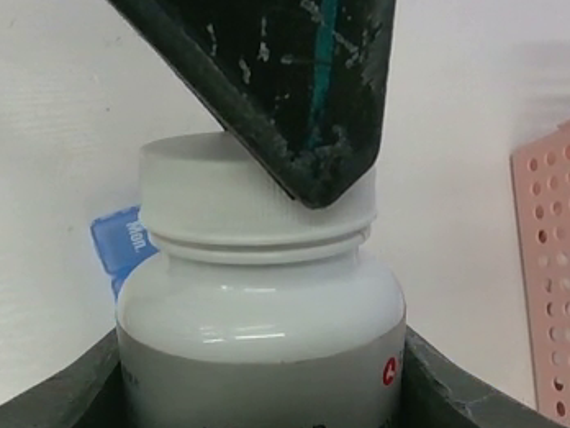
Between the spot at (171,189) and the spot at (518,63), how much farther out is the latter in mm? Number only. 338
Between the spot at (27,94) and the spot at (425,156), how much farther out is the latter in mm? Number only. 73
Between the spot at (12,12) and the spot at (428,333), how much farther out is the latter in mm? Number only. 51
Work out how far the spot at (12,12) is from the spot at (465,212). Answer in mm. Number only. 280
The spot at (465,212) — depth in mm? Number only. 400
how far is the spot at (27,94) from the spot at (171,189) in real life
Answer in mm. Number only. 261
Q: distance between the spot at (428,333) and the spot at (518,63) in mm? Number only. 193
